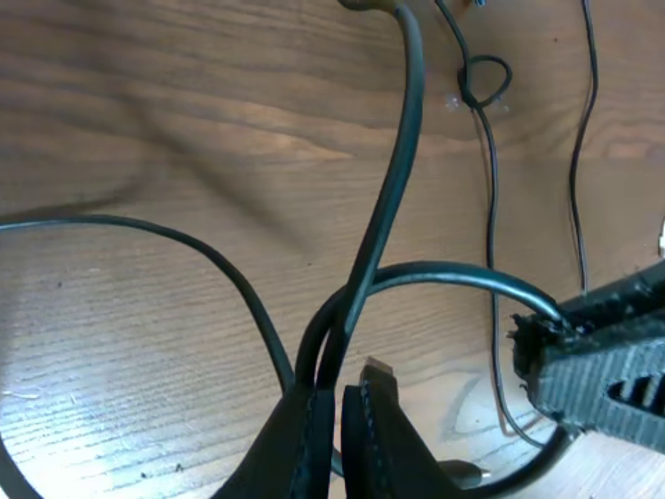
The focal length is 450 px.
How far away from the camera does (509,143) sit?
0.398m

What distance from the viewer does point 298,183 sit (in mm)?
276

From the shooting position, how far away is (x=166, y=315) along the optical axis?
23.2 centimetres

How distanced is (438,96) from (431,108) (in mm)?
14

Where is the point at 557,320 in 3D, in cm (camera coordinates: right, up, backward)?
(4.9, -1.5, -9.7)

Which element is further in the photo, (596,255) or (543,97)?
(596,255)

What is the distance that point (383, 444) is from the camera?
64mm

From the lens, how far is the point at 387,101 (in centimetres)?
31.8

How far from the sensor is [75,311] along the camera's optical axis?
20.9cm

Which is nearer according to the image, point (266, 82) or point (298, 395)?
point (298, 395)

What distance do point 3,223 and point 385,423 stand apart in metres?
0.198

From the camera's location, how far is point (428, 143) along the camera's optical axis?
0.340m

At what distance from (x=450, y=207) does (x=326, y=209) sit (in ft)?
0.386

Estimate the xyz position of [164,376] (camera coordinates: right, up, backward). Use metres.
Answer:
(-0.086, -0.065, -0.231)

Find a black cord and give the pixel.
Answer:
[396,182]

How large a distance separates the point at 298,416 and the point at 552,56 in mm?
480

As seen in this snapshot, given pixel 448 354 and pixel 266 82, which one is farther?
pixel 448 354

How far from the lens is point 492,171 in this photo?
38.2 cm
